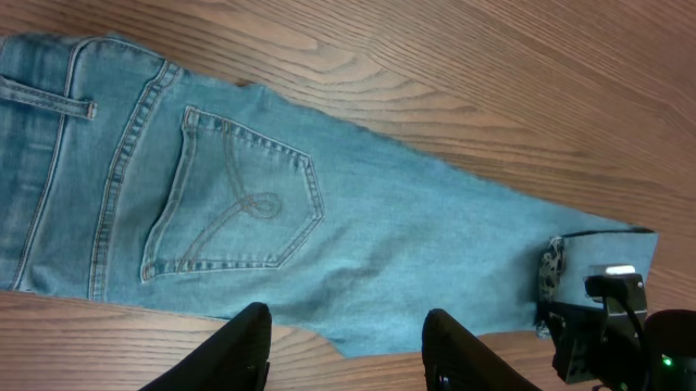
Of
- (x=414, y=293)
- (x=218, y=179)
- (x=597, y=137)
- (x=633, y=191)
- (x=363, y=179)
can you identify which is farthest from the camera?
(x=633, y=191)

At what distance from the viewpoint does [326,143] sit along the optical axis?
328mm

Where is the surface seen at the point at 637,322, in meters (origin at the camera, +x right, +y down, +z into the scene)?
(0.284, 0.124, 0.345)

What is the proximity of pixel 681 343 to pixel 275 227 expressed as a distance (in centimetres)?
35.4

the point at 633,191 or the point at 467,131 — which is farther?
the point at 633,191

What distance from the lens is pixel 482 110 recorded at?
15.33 inches

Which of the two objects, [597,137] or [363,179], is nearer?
[363,179]

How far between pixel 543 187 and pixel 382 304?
0.842 feet

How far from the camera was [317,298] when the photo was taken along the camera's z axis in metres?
0.34

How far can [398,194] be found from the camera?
371 mm

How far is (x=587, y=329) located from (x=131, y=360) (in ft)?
1.55

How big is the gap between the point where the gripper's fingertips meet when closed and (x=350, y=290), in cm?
26.5

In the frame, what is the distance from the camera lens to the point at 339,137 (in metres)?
0.33

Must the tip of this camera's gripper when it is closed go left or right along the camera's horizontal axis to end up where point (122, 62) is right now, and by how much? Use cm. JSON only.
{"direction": "left", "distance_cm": 14.3}

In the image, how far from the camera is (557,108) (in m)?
0.42

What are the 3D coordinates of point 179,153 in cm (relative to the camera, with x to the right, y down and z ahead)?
(-13.0, -3.3, 27.0)

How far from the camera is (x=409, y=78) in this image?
35.4 centimetres

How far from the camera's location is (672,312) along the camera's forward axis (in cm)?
30.4

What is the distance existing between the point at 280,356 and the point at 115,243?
204mm

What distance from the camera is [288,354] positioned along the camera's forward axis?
383 millimetres

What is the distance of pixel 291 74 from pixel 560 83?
1.046ft

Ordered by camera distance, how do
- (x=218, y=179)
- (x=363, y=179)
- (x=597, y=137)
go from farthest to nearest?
(x=597, y=137)
(x=363, y=179)
(x=218, y=179)

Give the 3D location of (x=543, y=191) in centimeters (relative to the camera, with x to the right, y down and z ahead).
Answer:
(24.5, -0.6, 44.6)

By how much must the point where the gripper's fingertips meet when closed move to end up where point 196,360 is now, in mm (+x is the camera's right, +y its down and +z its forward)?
(-26, -4, -33)

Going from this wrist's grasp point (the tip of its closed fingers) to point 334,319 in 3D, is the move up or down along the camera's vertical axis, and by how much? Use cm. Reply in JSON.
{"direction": "down", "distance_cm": 8.8}

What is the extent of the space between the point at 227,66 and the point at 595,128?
0.45 meters

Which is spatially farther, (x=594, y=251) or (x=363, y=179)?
(x=594, y=251)
